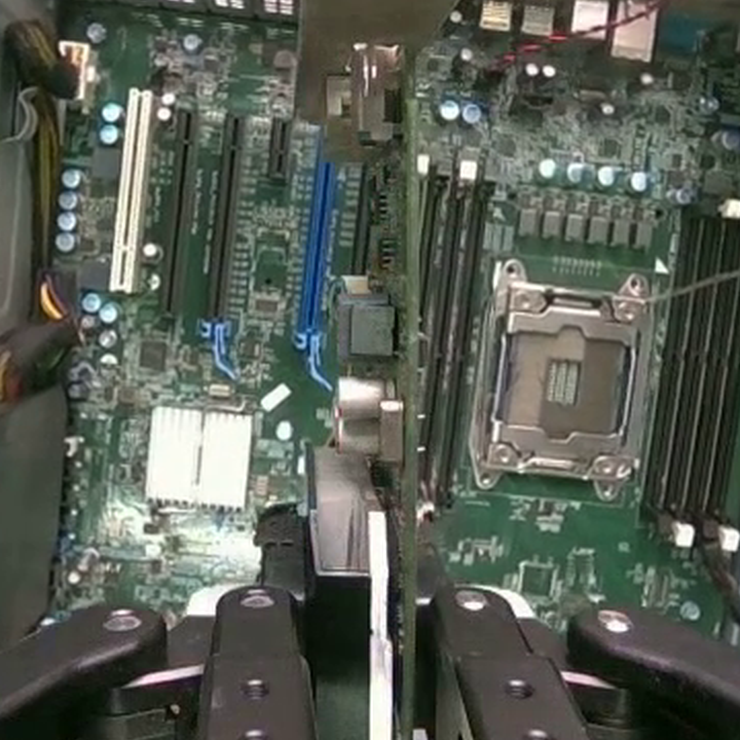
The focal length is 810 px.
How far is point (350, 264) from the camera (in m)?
0.36
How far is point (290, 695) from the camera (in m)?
0.08
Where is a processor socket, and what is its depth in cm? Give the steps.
Pixel: (564, 360)
Edges: (552, 476), (571, 290)
Apparent span = √((571 − 552)² + (476 − 290)²) = 187 px
Physical span ≈ 8.3 cm
Depth = focal length × physical span ÷ apparent span = 810 × 8.3 ÷ 187 = 36.0 cm
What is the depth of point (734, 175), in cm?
35.6
